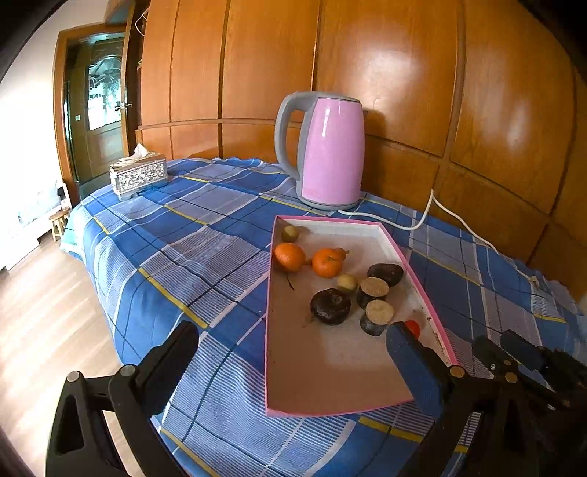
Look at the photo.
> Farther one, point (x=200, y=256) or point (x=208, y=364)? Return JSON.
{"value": "point (x=200, y=256)"}
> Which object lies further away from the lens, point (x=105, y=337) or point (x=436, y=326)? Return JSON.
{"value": "point (x=105, y=337)"}
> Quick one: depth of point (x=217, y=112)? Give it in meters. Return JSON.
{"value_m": 0.692}
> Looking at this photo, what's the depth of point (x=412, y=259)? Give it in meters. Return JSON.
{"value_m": 0.347}
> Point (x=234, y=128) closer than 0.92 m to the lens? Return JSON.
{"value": true}
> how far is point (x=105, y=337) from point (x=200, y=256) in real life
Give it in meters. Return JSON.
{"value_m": 0.763}
